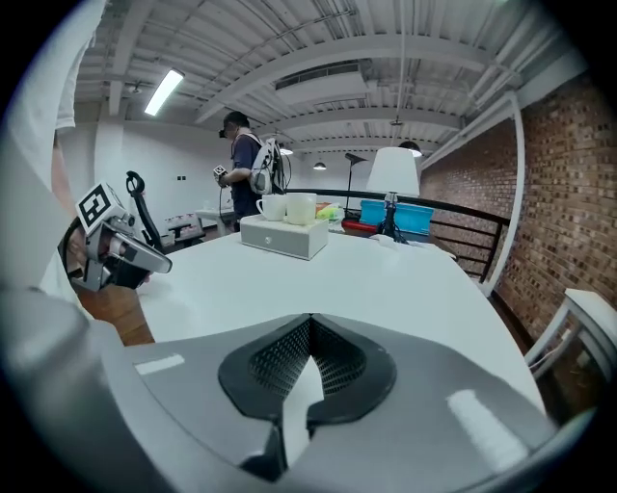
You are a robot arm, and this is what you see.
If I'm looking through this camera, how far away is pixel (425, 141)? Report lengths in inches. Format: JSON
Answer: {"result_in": 126.9}
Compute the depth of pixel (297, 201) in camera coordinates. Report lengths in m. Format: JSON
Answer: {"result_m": 0.373}
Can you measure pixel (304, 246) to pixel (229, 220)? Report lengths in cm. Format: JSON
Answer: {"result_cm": 114.7}
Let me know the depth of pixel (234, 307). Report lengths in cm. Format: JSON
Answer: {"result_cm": 19.5}
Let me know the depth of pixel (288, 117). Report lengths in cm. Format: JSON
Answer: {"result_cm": 321.2}
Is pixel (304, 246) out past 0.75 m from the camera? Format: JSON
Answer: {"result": false}
